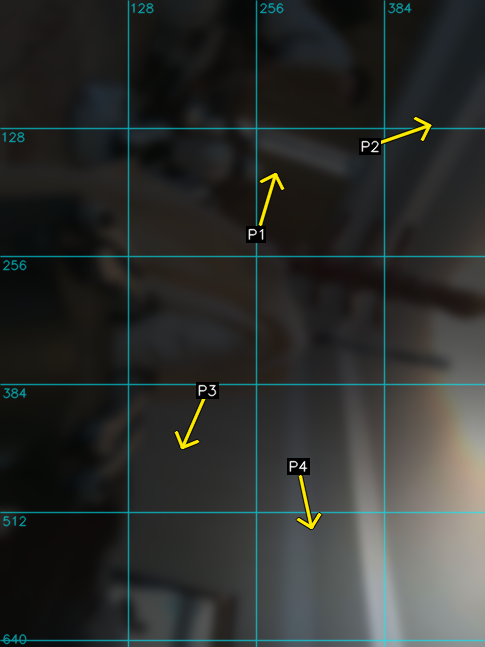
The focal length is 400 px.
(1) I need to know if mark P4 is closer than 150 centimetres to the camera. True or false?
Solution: false
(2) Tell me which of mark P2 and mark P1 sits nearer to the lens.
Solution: mark P2
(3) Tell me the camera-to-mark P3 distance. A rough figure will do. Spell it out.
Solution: three hundred ninety-four centimetres
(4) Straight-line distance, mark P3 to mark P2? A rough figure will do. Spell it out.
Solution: three hundred seventy-seven centimetres
